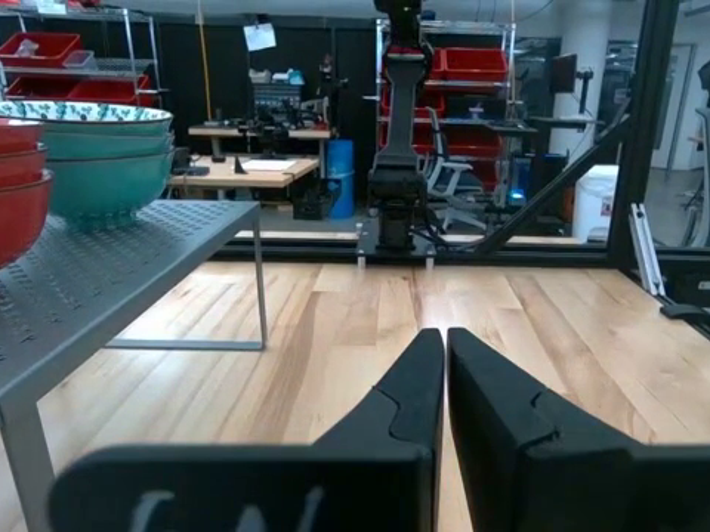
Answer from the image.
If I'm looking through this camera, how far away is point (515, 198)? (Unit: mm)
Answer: Maybe 4441 mm.
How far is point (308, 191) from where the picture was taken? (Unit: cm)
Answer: Roughly 233.4 cm.
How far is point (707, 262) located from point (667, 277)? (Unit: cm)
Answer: Looks like 6.9 cm.
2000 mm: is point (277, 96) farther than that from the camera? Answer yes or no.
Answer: yes
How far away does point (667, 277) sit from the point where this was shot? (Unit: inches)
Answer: Roughly 28.6 in from the viewpoint.
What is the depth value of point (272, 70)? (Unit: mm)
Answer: Roughly 4625 mm from the viewpoint.
